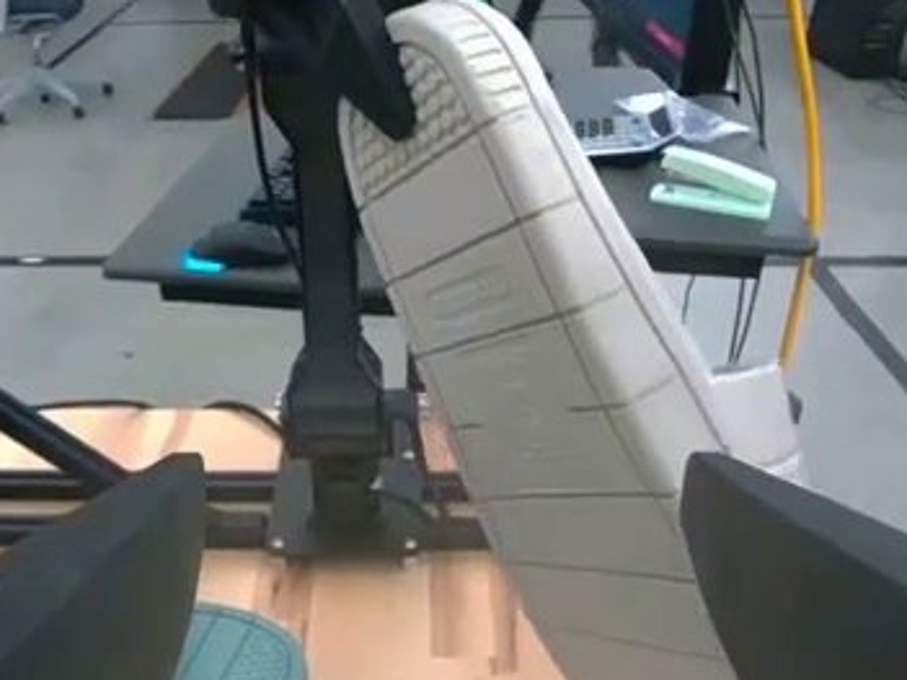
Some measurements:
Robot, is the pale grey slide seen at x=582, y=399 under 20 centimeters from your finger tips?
Yep.
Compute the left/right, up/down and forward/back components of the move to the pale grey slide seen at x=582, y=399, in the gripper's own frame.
4.2 centimeters to the right, 3.6 centimeters down, 10.3 centimeters forward.
